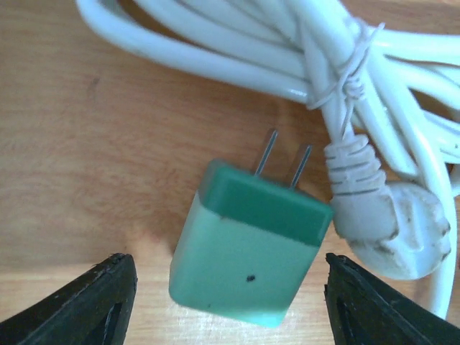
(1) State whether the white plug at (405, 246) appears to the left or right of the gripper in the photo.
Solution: right
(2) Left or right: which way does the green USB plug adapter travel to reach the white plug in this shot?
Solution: right
